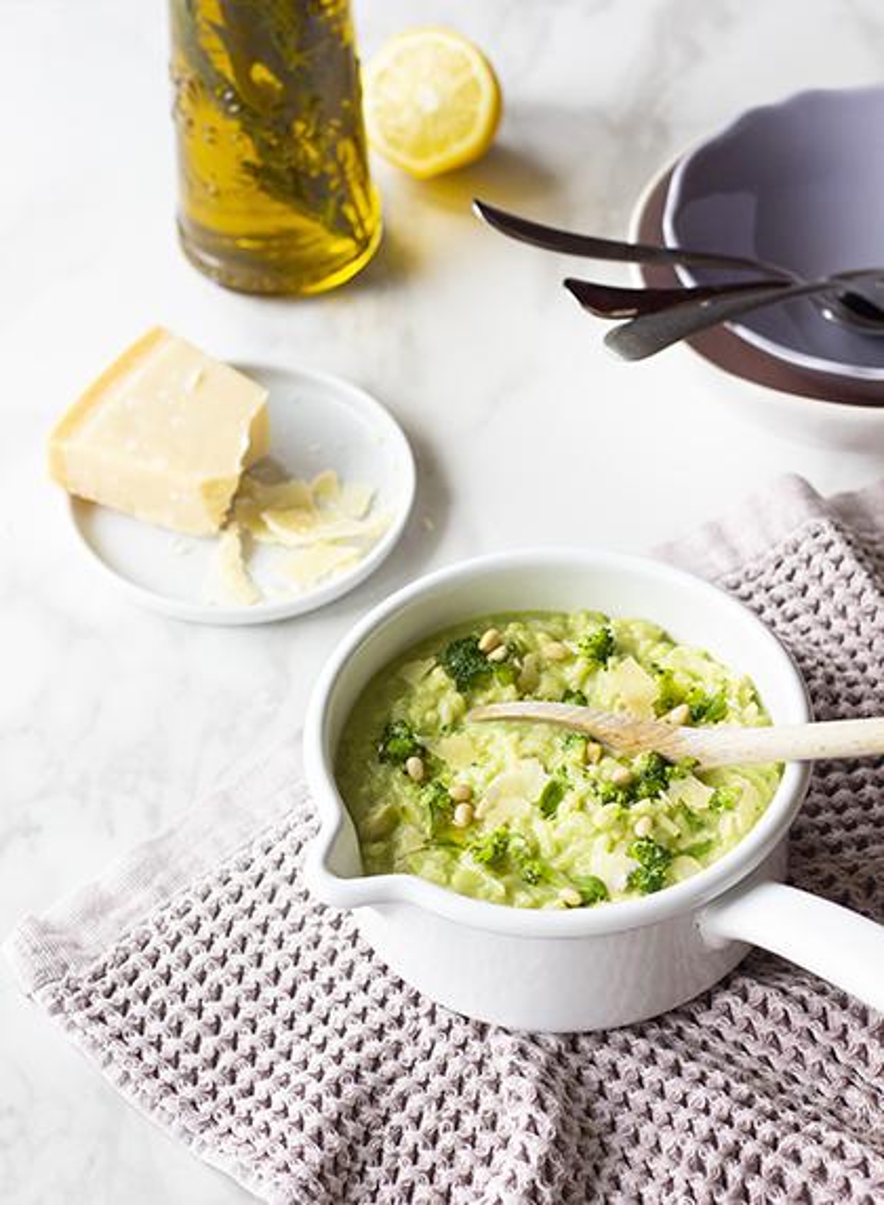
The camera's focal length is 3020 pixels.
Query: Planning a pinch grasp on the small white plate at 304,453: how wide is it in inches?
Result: 5.0
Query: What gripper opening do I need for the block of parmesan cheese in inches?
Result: 3.0
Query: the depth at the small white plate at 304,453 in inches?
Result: 47.4
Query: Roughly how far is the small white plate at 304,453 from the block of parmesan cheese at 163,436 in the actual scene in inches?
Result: 2.5
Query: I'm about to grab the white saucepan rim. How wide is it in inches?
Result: 6.2
